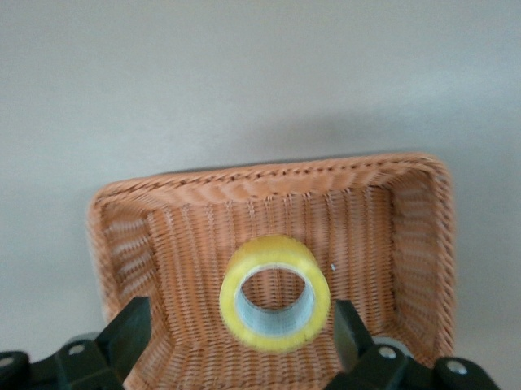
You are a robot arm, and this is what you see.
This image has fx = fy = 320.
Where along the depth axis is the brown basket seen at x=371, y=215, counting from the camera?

The distance from the camera to the brown basket seen at x=371, y=215 is 14in.

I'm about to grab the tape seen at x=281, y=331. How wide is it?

A grasp on the tape seen at x=281, y=331 requires a jaw opening of about 4in.

